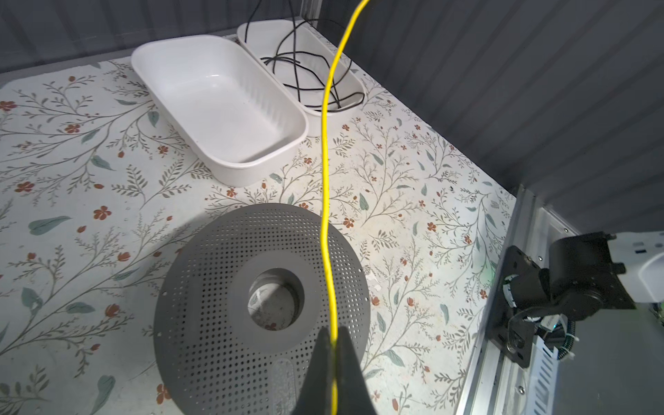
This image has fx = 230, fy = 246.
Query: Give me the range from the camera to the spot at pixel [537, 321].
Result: Somewhere near 388 mm.
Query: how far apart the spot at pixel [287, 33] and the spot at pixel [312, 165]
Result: Approximately 297 mm.
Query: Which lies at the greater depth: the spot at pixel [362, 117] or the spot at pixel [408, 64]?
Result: The more distant is the spot at pixel [408, 64].
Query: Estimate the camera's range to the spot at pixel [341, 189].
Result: About 403 mm.
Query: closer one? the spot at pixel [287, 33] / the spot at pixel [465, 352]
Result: The spot at pixel [465, 352], I think.
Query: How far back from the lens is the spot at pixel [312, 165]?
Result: Roughly 410 mm.
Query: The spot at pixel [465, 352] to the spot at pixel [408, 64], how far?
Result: About 603 mm.
